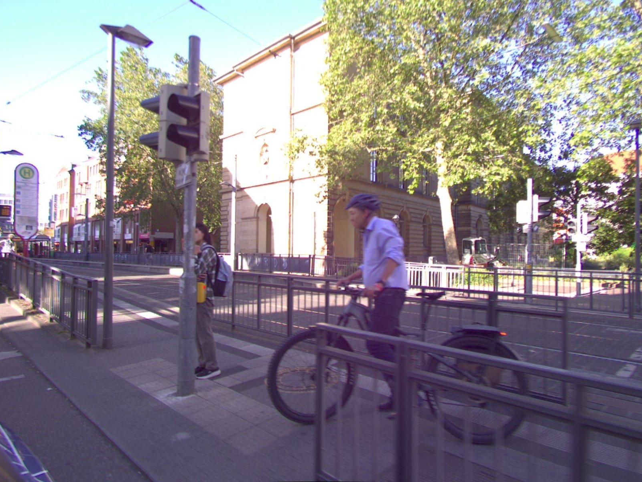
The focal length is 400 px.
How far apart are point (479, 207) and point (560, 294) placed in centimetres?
4047

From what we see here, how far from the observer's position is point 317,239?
2584 centimetres

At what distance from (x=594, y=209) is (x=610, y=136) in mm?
11167

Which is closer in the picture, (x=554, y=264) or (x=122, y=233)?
(x=554, y=264)

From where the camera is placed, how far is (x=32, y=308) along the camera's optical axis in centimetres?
801

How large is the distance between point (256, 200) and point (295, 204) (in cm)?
414

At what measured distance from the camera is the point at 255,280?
17.2 m

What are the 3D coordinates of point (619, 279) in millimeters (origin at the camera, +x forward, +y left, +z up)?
(8626, -6458, -807)

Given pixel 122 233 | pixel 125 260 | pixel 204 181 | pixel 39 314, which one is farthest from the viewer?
pixel 122 233

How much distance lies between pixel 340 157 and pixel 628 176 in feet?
59.3

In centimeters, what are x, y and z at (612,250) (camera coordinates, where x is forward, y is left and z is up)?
(2793, -2041, -61)

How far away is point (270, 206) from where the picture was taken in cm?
3055

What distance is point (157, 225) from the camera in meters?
43.8

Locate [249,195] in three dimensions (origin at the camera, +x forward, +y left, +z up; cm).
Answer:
(3080, 550, 343)

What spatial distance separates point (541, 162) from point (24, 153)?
24.5 m

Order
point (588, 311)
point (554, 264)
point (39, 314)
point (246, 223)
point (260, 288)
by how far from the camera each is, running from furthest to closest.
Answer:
point (554, 264) → point (246, 223) → point (260, 288) → point (588, 311) → point (39, 314)

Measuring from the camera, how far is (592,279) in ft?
29.3

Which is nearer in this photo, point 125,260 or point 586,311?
point 586,311

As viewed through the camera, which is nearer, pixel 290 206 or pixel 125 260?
pixel 290 206

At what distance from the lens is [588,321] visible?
26.6ft

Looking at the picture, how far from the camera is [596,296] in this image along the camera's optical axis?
8932 mm

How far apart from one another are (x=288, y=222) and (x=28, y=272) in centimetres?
1964

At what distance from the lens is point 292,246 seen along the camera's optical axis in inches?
1088
